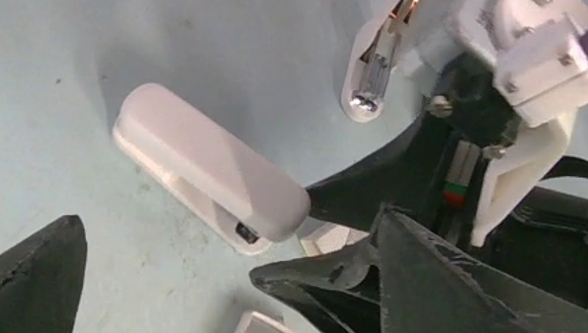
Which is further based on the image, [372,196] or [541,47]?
[372,196]

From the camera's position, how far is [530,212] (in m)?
0.218

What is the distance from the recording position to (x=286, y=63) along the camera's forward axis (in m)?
0.374

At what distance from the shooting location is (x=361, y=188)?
27.6cm

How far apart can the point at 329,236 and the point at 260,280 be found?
69 mm

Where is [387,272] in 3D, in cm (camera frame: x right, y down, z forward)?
(2.2, 2.6, 14.8)

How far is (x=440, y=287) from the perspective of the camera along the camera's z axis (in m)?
0.110

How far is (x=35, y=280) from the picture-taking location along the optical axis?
0.110 m

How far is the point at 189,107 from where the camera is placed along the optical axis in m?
0.288

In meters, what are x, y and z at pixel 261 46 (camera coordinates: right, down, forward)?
(-0.021, -0.074, 0.368)

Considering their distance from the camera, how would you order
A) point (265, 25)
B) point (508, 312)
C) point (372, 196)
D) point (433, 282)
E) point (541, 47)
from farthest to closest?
point (265, 25) > point (372, 196) > point (541, 47) > point (433, 282) > point (508, 312)

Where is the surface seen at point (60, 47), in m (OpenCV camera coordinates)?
(-0.124, -0.063, 0.305)

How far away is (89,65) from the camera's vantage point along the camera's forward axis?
311 mm

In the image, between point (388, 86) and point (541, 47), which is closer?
point (541, 47)

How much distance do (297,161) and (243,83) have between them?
56 mm

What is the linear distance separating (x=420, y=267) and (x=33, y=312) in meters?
0.076

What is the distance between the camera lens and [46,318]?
0.117m

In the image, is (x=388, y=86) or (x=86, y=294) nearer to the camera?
(x=86, y=294)

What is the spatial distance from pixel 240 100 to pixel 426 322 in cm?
24.9

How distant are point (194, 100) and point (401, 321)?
0.748 feet

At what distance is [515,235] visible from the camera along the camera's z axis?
214 mm

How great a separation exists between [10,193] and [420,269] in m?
0.222

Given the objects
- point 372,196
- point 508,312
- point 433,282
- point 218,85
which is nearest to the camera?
point 508,312
